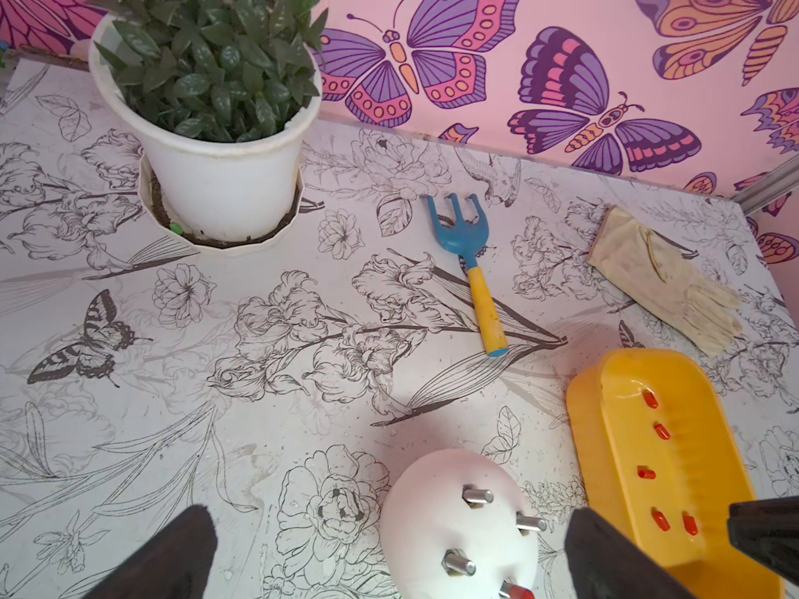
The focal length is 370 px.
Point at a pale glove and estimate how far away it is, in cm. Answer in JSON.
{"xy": [644, 266], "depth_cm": 55.0}
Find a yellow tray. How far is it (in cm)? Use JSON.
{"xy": [699, 482], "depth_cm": 41.6}
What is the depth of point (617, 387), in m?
0.456
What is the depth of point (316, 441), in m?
0.344
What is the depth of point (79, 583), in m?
0.267
